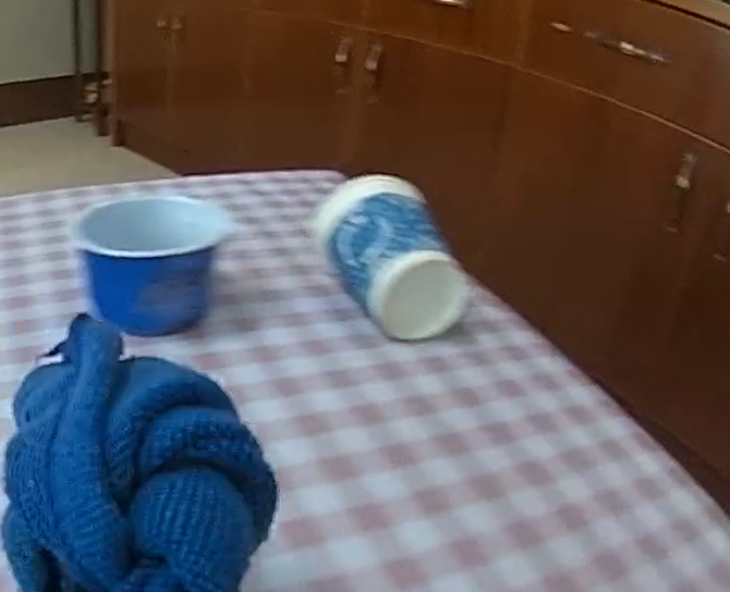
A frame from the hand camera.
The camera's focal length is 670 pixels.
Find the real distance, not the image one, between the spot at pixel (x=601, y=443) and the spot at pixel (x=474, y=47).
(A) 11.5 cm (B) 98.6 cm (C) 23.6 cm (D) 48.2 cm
B

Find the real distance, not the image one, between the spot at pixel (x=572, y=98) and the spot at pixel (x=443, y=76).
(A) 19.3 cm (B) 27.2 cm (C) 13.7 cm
B

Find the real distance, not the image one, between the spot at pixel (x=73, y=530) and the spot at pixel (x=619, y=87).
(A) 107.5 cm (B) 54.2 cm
A

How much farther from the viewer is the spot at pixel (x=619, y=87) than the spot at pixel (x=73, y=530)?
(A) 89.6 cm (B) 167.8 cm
A

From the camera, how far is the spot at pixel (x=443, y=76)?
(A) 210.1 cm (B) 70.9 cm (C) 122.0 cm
C

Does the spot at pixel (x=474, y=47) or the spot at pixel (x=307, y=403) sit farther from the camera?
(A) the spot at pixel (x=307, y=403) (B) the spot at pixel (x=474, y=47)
B

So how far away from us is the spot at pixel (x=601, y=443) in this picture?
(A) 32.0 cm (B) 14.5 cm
A

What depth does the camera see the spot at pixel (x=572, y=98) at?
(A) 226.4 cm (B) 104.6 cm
B

